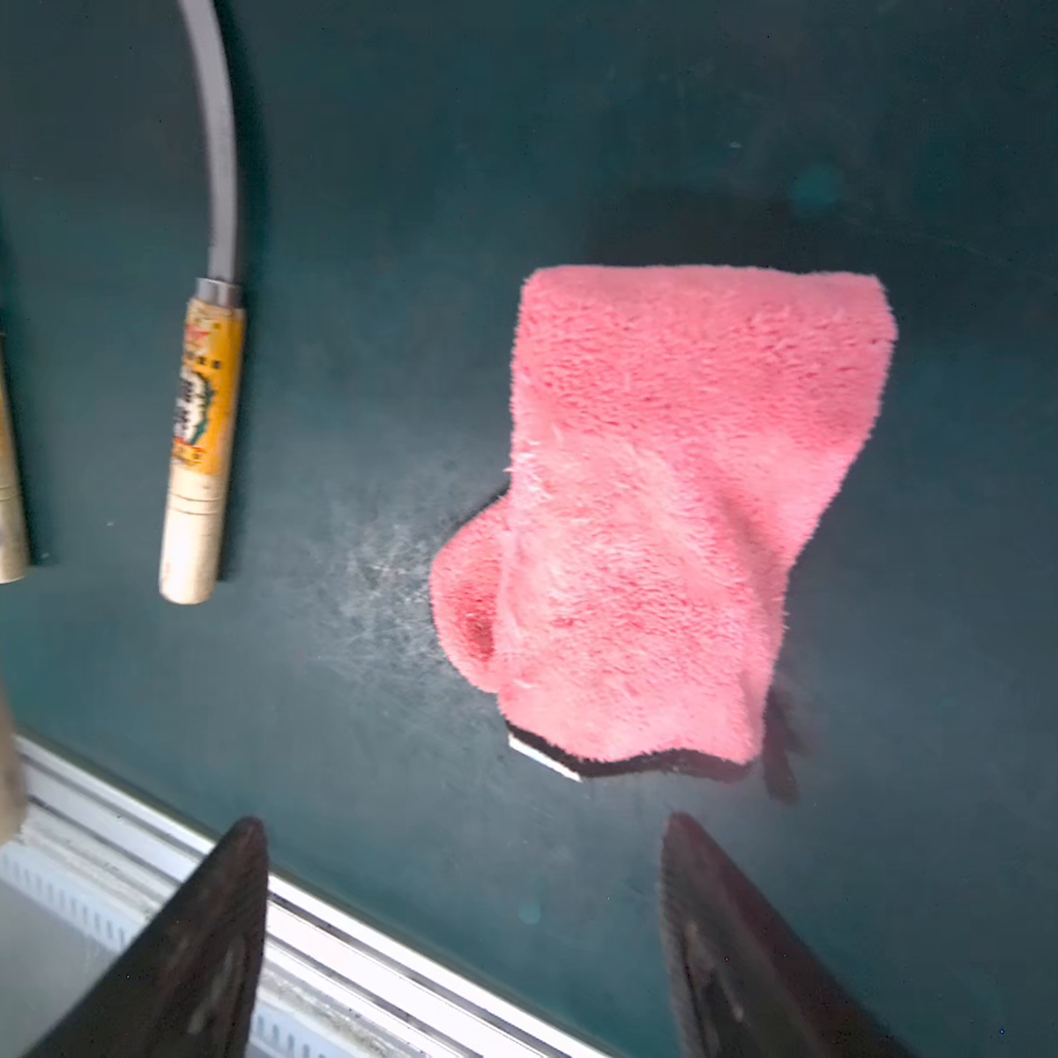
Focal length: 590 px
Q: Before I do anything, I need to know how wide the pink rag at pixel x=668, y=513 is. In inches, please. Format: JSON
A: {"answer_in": 3.1}
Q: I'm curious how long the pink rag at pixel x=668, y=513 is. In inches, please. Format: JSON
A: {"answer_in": 5.6}
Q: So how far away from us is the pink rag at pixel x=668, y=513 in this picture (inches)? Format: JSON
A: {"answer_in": 5.9}
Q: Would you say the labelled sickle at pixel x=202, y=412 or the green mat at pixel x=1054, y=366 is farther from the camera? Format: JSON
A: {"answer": "labelled sickle"}
